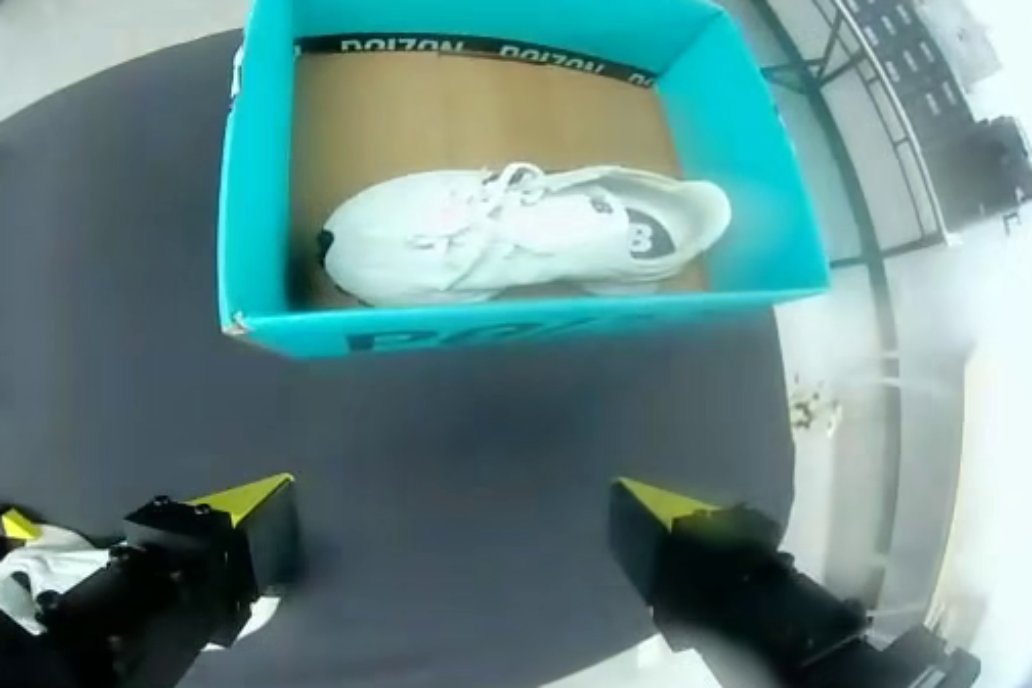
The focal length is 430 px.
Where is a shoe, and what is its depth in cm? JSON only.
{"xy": [443, 236], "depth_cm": 25.2}
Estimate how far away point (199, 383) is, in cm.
29.1
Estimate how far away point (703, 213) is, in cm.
28.6
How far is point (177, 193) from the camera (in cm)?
30.3
